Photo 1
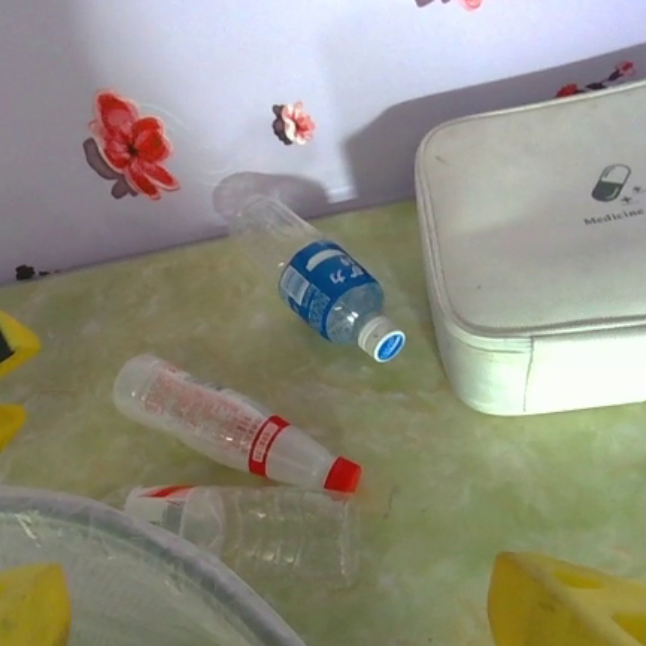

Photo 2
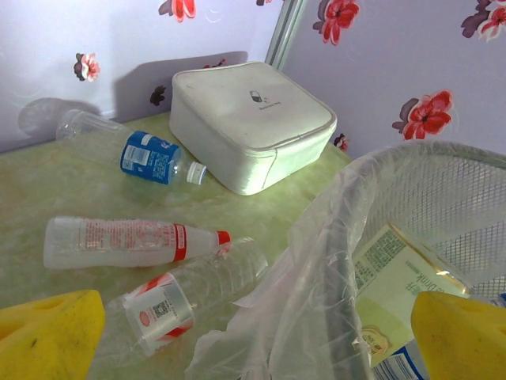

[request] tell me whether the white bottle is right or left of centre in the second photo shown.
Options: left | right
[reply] left
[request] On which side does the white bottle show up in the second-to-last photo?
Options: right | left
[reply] left
